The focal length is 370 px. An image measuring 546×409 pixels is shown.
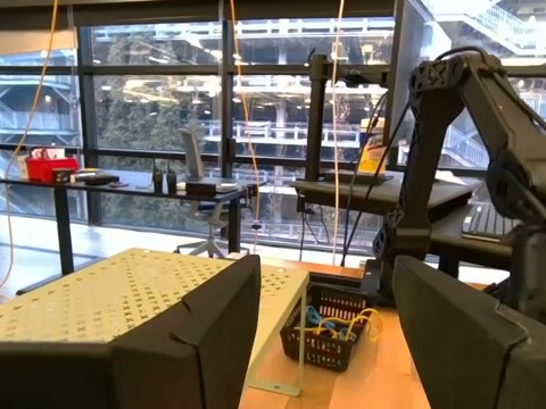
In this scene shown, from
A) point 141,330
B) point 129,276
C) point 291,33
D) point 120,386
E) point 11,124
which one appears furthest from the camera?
point 11,124

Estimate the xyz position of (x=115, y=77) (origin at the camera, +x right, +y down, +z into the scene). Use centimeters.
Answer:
(-151.8, -122.7, 363.8)

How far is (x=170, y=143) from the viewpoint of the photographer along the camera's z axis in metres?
3.604

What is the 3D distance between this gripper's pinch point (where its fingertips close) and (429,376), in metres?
0.039

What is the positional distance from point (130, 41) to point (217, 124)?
45.38 inches

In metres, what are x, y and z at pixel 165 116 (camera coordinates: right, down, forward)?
(-1.019, -0.841, 3.573)

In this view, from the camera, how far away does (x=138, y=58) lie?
3.546 meters

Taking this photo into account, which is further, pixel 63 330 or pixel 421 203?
pixel 421 203

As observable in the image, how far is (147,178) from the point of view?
2.343 meters

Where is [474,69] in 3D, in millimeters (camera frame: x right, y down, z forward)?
(239, -160, 422)

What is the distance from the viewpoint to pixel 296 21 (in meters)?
3.116

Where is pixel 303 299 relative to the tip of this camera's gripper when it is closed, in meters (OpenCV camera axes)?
(0.018, 0.085, 0.299)

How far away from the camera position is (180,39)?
3.410 meters

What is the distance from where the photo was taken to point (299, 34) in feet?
10.282

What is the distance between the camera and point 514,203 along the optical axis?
314mm

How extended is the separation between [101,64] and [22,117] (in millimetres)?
1110

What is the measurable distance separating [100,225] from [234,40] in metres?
2.283

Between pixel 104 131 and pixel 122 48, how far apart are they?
32.16 inches

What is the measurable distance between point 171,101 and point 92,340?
353.4 centimetres

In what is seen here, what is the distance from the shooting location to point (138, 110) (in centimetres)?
363.0

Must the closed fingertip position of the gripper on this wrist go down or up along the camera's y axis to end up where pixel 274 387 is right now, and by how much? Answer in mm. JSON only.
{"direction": "down", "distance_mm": 202}

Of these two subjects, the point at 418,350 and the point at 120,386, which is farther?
the point at 418,350

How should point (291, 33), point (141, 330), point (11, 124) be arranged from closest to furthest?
point (141, 330)
point (291, 33)
point (11, 124)

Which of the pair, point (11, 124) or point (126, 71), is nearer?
point (126, 71)

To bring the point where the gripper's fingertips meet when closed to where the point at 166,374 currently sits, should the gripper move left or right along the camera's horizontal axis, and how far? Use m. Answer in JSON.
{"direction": "left", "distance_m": 0.030}

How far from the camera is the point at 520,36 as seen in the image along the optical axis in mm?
2798

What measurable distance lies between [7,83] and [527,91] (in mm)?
4947
